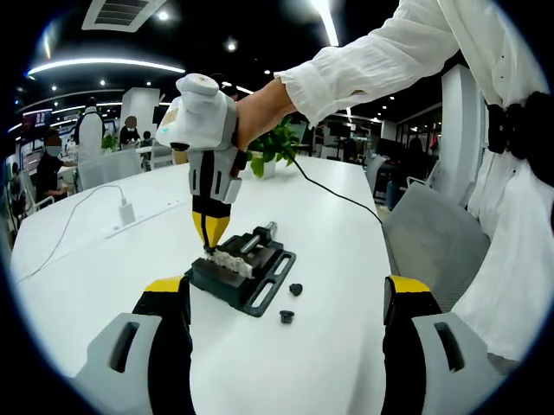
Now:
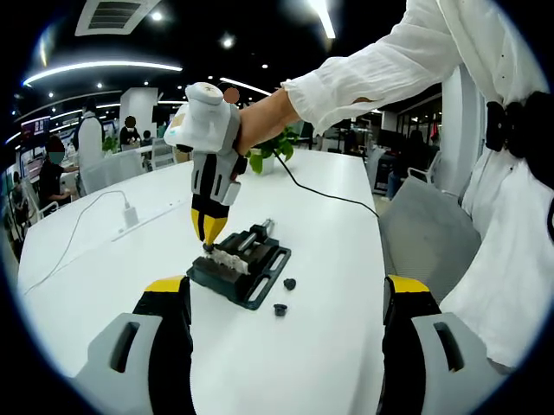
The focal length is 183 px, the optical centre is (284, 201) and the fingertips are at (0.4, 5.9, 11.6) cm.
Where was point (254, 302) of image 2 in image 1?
[258, 308]
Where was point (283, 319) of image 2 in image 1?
[289, 326]
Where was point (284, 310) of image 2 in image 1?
[290, 317]
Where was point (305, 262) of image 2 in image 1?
[310, 267]
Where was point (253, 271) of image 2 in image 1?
[257, 276]
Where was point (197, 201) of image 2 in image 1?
[197, 202]
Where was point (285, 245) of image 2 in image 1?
[289, 248]
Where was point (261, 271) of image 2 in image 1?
[265, 276]
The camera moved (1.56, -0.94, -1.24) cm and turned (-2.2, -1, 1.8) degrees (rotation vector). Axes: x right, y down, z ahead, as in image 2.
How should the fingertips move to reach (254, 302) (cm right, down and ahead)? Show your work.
Same point in image 1: (258, 308)
Lens distortion: too large to triangulate
Depth by eye ≈ 22.6 cm
Right of the camera ≈ -4.2 cm
Down from the camera ≈ 14.1 cm
Offset = (right, down, depth) - fingertips = (-4.2, 14.1, 22.6) - (0.4, 5.9, 11.6) = (-4.6, 8.2, 11.0) cm
Would the fingertips close on that exact spot? no
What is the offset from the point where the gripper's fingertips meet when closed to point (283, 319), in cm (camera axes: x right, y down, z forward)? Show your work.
Same point in image 1: (289, 326)
Lens distortion: too large to triangulate
Depth by eye ≈ 20.7 cm
Right of the camera ≈ -0.1 cm
Down from the camera ≈ 15.7 cm
Offset = (right, down, depth) - fingertips = (-0.1, 15.7, 20.7) - (0.4, 5.9, 11.6) = (-0.5, 9.8, 9.1) cm
Would the fingertips close on that exact spot? no
